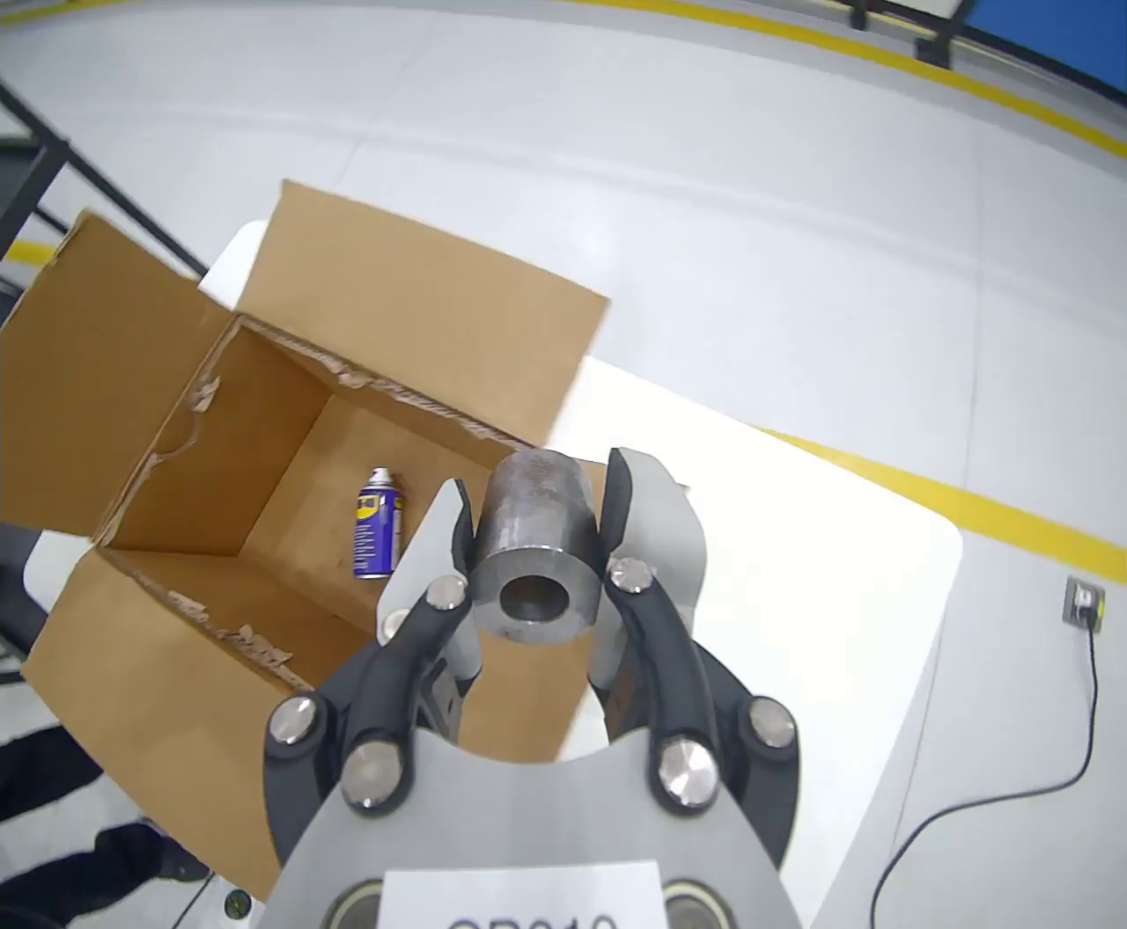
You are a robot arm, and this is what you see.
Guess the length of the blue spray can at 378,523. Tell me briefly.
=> 112 mm end to end.
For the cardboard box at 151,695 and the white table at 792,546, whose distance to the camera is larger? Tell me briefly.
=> The white table is the more distant one.
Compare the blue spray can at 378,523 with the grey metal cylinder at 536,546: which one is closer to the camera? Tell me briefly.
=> The grey metal cylinder is closest.
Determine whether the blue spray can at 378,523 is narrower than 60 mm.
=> Yes
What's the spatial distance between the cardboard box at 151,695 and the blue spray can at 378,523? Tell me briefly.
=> Just about 205 mm.
